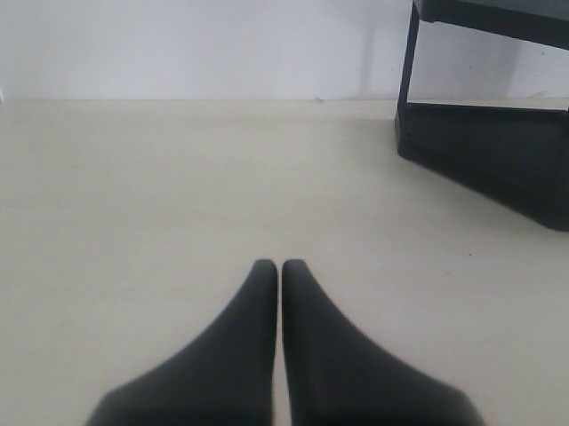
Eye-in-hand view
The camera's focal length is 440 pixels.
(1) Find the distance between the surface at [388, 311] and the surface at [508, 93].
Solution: approximately 0.474 meters
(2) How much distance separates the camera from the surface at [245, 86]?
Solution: approximately 0.680 meters
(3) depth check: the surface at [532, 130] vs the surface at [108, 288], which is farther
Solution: the surface at [532, 130]
